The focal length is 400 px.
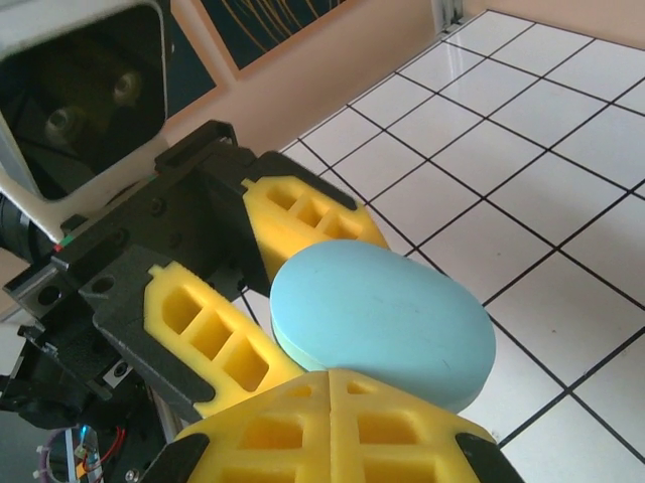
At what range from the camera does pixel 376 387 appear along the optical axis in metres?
0.080

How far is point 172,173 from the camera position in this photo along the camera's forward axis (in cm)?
13.5

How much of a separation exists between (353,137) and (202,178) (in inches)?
19.64

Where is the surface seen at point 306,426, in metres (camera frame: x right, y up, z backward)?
(-0.003, -0.030, -0.067)

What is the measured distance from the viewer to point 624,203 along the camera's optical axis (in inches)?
15.76

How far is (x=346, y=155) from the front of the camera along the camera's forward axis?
1.938 ft

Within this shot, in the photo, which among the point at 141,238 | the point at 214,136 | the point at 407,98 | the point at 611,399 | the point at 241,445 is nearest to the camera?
the point at 241,445

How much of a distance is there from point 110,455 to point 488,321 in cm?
46.6

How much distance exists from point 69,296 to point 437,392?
108 mm

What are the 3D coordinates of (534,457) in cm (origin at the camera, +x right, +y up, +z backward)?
(16.6, -16.6, -30.8)

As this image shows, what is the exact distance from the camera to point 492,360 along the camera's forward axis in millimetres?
90

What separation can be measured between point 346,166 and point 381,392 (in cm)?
52.1

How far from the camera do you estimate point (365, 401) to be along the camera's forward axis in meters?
0.074

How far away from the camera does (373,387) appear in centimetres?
8.0

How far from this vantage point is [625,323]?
33.9cm

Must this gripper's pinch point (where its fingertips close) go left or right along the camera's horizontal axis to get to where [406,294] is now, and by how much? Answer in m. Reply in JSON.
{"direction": "right", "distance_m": 0.019}

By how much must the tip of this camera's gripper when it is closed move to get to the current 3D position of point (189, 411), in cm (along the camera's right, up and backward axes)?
(-3.4, -0.6, -0.4)

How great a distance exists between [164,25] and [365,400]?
94mm

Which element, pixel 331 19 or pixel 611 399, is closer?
pixel 611 399

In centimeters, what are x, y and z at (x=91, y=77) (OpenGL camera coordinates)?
(-5.0, 3.6, -8.5)

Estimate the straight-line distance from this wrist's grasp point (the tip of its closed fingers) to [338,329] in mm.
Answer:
15

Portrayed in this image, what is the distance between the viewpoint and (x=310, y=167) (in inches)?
23.73

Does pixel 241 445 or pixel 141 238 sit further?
pixel 141 238

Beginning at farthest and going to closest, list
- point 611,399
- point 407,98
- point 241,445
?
point 407,98, point 611,399, point 241,445

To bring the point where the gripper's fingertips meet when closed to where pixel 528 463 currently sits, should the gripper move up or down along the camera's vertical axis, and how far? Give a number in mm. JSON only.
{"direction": "down", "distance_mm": 136}

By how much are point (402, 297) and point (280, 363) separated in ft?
0.116

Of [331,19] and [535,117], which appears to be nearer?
[535,117]
